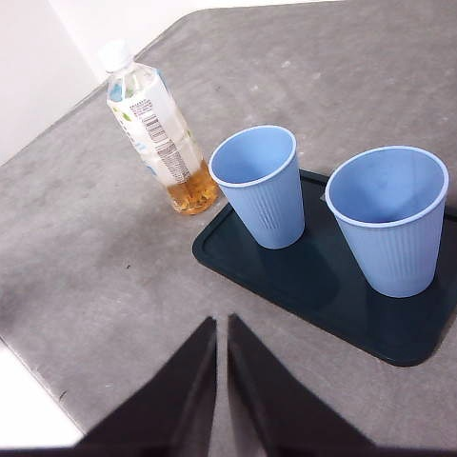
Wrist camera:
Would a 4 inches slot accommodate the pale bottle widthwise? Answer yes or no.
yes
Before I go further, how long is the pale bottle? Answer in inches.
8.2
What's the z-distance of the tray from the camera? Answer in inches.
13.4
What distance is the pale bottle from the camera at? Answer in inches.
17.2
